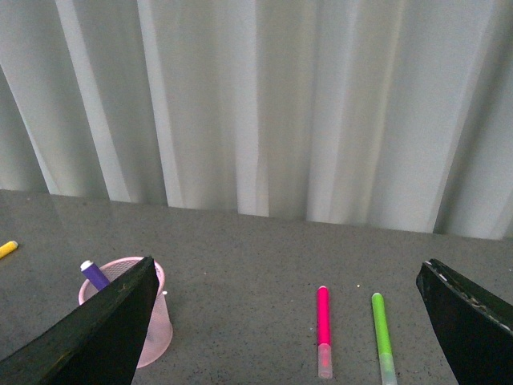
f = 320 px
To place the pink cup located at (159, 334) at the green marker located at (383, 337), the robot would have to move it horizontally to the right in the image.
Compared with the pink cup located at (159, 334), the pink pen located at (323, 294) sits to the right in the photo.
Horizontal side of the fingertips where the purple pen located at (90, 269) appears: left
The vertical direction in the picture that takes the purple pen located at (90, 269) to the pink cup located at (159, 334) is down.
